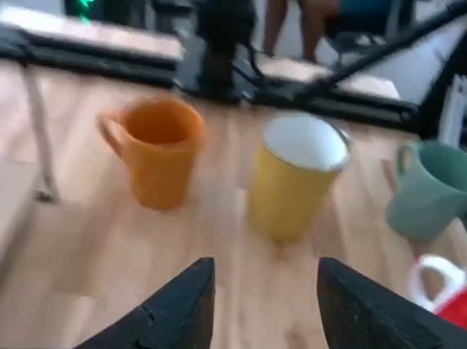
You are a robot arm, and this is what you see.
If this image were projected onto a see-through screen, is the dark green mug located at (x=443, y=188) on the left or right for viewers on the projector's side?
Right.
Suppose the image is mirrored top-to-bottom; is the dark green mug located at (x=443, y=188) then positioned lower in it than the white handle located at (x=430, y=262)?
Yes.
Tapping the dark green mug located at (x=443, y=188) on its right edge sends it which way, away from the centre or toward the centre of the image?
Toward the centre.
In a NumPy image array indexed as img[row, col] with row 0 at the top, is the row index of the white handle located at (x=430, y=262) smaller than that of the dark green mug located at (x=443, y=188)?
No.
